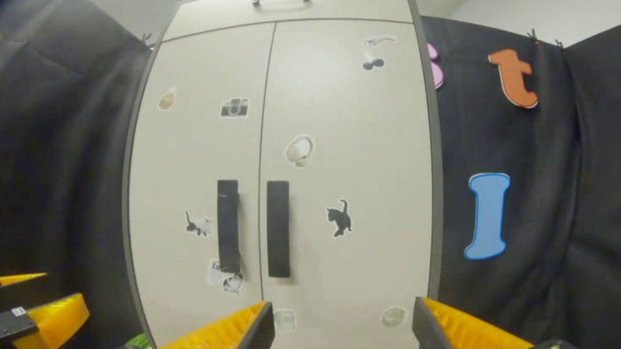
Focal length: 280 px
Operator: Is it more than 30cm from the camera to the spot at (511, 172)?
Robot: Yes
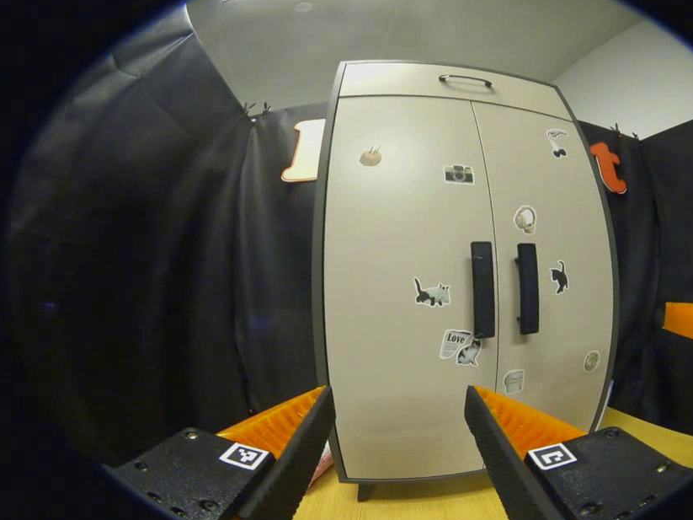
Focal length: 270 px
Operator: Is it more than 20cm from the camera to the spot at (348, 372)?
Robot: Yes
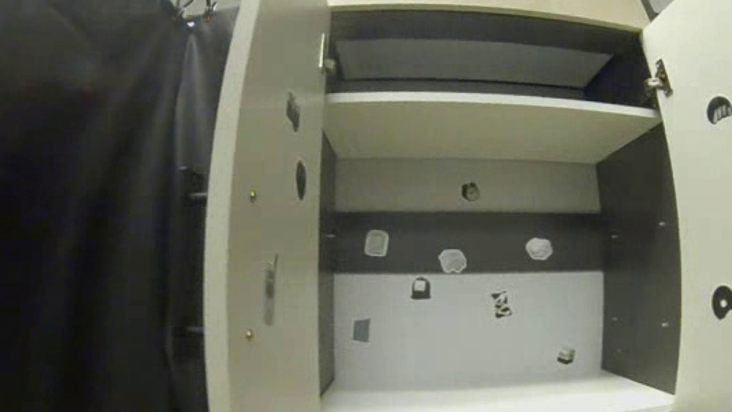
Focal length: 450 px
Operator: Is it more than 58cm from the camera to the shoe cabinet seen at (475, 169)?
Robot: Yes
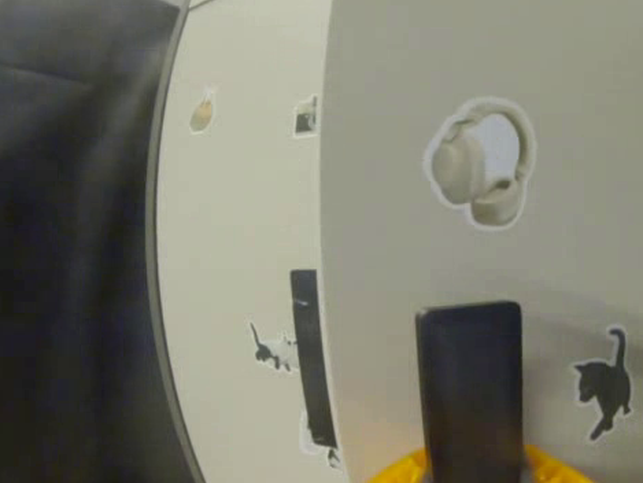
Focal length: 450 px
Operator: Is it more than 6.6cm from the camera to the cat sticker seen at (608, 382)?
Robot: Yes
